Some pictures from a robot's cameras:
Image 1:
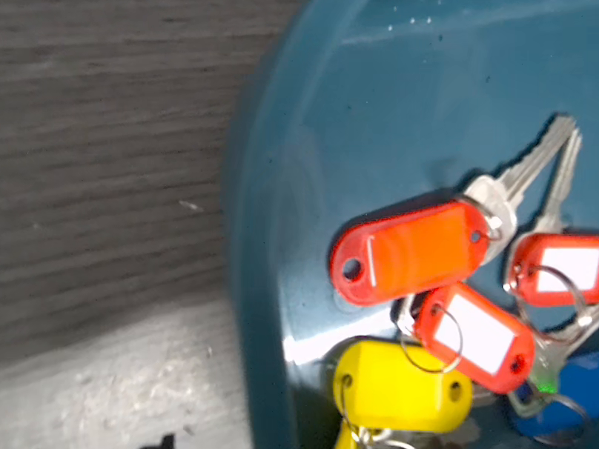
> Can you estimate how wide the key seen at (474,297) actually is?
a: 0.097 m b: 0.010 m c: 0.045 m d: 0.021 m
d
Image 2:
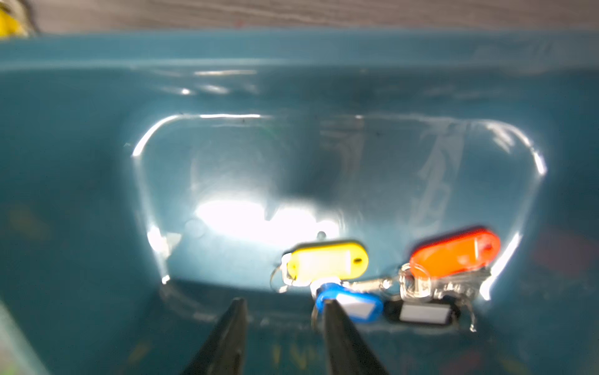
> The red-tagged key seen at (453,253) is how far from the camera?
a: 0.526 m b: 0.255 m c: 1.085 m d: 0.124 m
d
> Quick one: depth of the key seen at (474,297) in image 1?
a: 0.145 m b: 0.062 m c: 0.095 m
a
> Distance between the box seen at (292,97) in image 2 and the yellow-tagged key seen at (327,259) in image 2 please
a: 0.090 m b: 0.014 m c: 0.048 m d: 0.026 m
a
